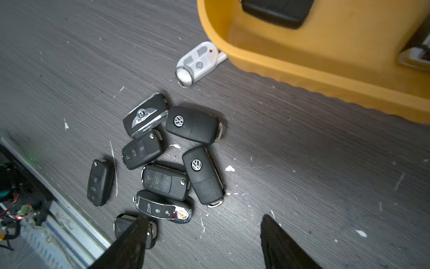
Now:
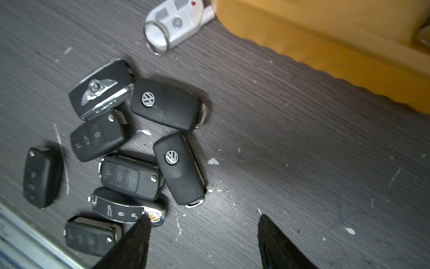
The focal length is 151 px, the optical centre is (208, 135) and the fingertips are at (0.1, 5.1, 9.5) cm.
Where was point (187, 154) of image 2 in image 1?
[208, 162]
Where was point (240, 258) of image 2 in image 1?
[257, 256]
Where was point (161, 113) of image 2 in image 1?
[188, 131]
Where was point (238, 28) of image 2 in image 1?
[243, 66]
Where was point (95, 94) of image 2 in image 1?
[141, 119]
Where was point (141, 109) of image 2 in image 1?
[173, 129]
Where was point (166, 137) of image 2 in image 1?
[192, 150]
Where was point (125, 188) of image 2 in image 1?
[161, 190]
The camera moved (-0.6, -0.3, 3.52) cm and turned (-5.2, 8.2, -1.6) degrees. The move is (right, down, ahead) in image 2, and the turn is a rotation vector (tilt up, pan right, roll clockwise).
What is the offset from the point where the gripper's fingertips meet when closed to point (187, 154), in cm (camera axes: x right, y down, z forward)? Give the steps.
Match in image 1: (208, 162)
Lens distortion: small
Without the rotation = (208, 162) rotated by (5.2, -8.2, 1.6) degrees = (186, 148)
Parallax in y = 148 - 154 = -6 px, too small to triangulate
Depth: about 13.0 cm
Right of the camera = (x - centre x) * depth / focal length = (187 - 208) * 13.0 / 151 = -1.8 cm
Down from the camera = (y - centre y) * depth / focal length = (154 - 135) * 13.0 / 151 = 1.6 cm
Offset = (right, down, depth) - fingertips = (-1.8, 1.6, 13.0) - (0.1, 5.1, 9.5) = (-1.9, -3.5, 3.5) cm
Between the fingers? no
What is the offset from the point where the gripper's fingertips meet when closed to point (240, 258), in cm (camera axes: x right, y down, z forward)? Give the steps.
Match in image 1: (257, 256)
Lens distortion: small
Without the rotation = (257, 256) rotated by (5.2, -8.2, 1.6) degrees = (229, 233)
Parallax in y = 233 - 258 = -25 px
Pixels from centre = 233 - 135 = 98 px
Depth = (focal length * move down - pixels from centre * move ahead) / parallax = (151 * (-0.3) - 98 * 3.52) / (-25) = (-45.3 - 344.96) / (-25) = -390.26 / (-25) = 15.6 cm
Right of the camera: about 3.3 cm
Down from the camera: about 11.9 cm
Offset = (right, down, depth) - fingertips = (3.3, 11.9, 15.6) - (0.1, 5.1, 9.5) = (3.2, 6.8, 6.1) cm
Between the fingers? no
